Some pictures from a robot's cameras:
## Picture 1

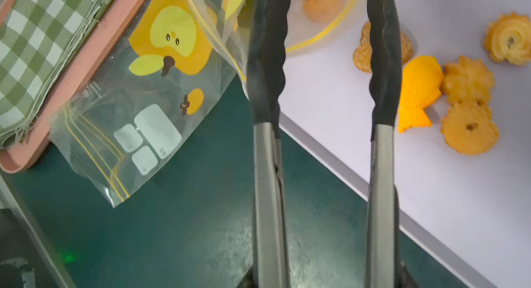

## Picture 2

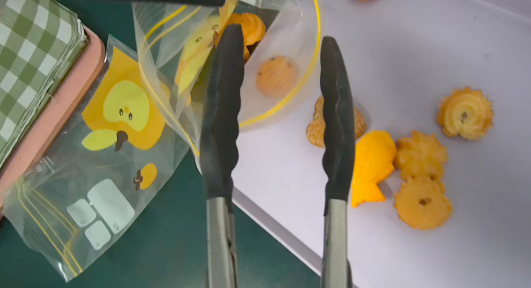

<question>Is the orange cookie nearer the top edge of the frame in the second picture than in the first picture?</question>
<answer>no</answer>
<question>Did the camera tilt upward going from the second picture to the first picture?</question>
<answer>no</answer>
